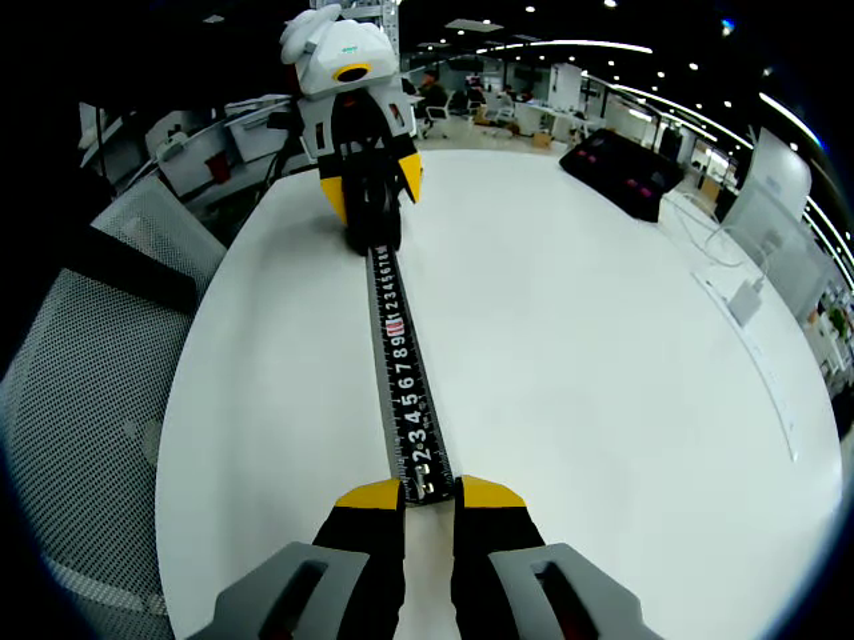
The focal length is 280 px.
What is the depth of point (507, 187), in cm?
33.3
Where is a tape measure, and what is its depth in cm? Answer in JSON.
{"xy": [414, 434], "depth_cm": 13.4}
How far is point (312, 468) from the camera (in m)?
0.130
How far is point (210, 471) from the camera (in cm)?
12.2
